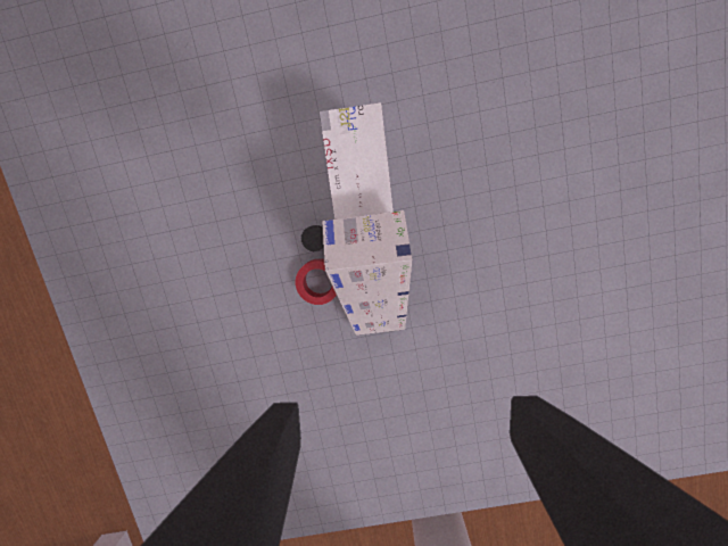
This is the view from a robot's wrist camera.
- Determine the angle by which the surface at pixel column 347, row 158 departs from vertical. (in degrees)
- Approx. 90 degrees.
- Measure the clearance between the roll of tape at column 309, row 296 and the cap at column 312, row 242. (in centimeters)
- Approx. 1.0 cm.
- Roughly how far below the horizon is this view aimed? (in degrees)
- Approx. 79 degrees.
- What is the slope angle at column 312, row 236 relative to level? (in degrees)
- Approx. 0 degrees.
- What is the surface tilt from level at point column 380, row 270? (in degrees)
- Approx. 55 degrees.
